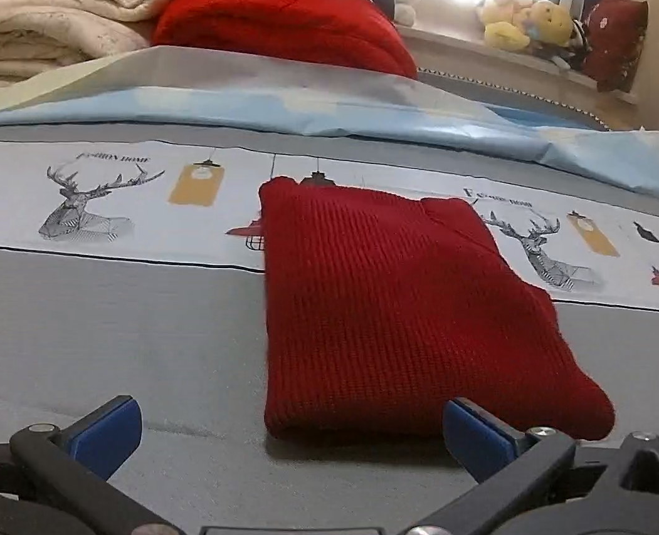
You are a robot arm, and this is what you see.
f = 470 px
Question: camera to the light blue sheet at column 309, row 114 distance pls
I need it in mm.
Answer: Around 850 mm.

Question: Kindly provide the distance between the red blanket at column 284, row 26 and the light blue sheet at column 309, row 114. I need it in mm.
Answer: Around 199 mm.

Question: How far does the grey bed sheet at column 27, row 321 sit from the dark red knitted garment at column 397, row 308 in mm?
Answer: They're about 325 mm apart.

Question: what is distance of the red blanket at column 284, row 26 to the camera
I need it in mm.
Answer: About 843 mm.

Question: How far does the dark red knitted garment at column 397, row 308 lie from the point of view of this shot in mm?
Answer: Around 326 mm.

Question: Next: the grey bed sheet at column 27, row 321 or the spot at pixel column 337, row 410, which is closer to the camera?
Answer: Closer: the spot at pixel column 337, row 410

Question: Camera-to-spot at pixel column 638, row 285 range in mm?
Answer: Close to 564 mm.

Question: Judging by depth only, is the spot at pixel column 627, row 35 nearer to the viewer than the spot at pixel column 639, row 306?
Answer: no

